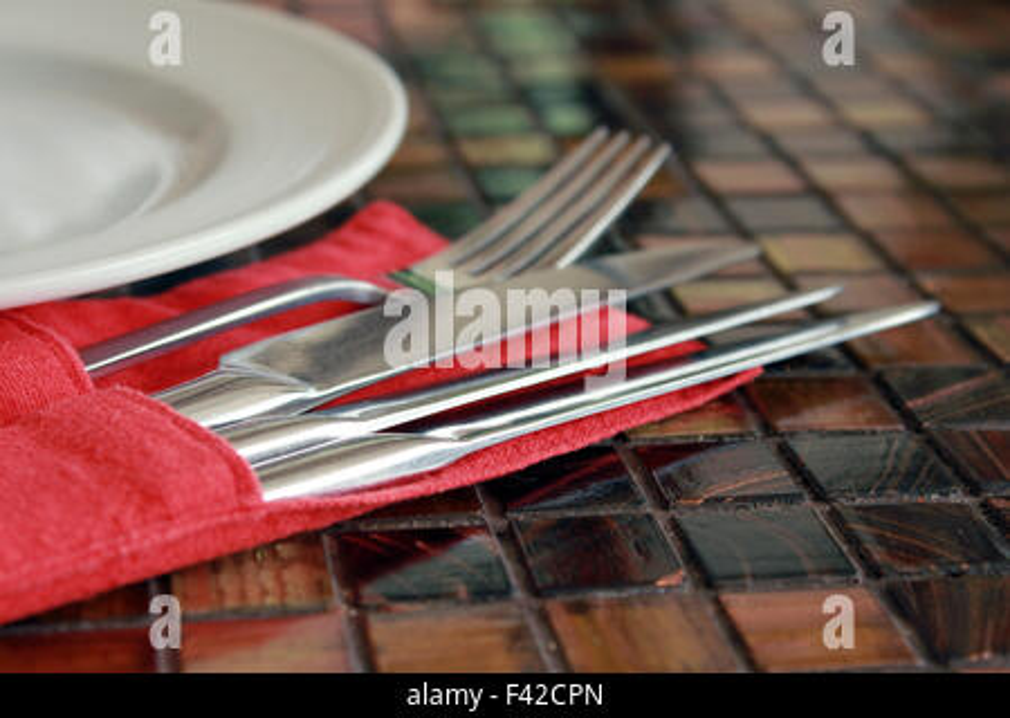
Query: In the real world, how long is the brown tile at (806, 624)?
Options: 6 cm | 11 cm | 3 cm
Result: 3 cm
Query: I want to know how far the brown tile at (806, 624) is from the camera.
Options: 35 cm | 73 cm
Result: 35 cm
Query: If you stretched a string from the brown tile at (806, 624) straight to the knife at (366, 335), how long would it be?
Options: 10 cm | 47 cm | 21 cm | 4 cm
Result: 10 cm
